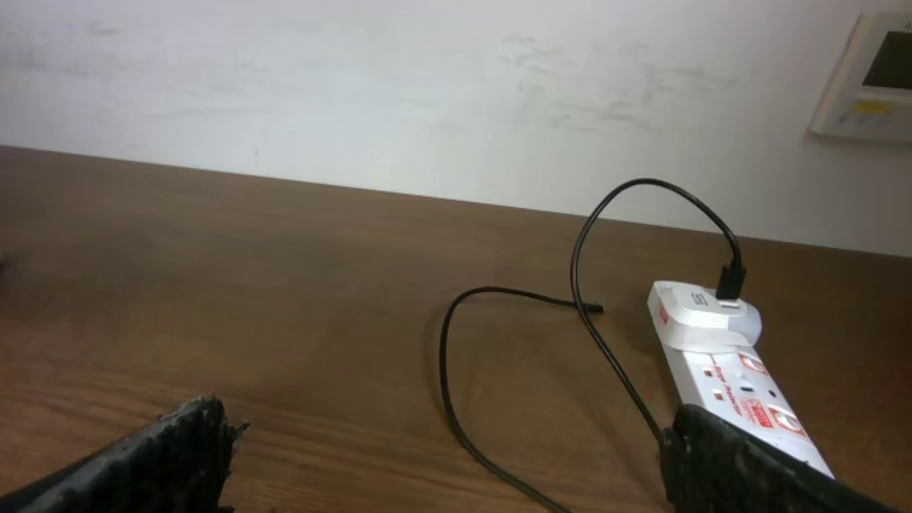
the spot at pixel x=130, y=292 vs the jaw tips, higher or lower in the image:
higher
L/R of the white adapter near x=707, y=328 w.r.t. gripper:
right
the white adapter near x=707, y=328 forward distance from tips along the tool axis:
0.214 m
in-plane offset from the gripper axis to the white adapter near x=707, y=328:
right 0.186 m, then down 0.118 m
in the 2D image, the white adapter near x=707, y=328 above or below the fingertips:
above
